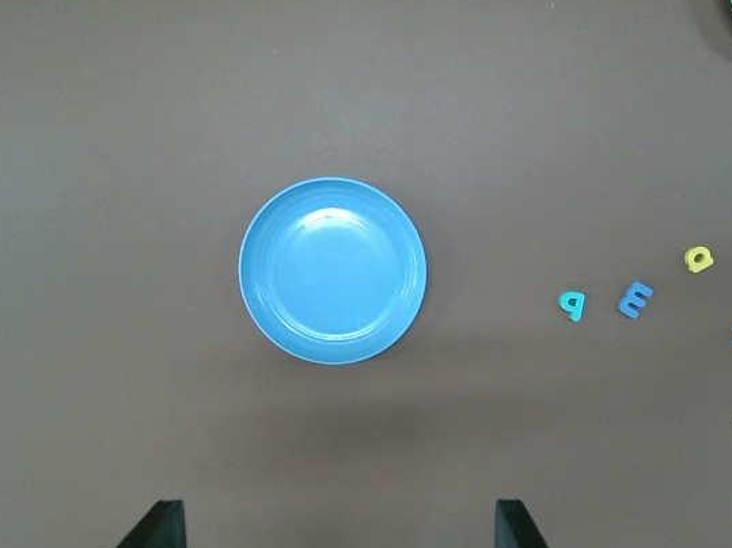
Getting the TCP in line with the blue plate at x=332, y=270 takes 4 centimetres to the left and 7 centimetres up.
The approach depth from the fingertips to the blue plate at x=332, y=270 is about 42 centimetres.
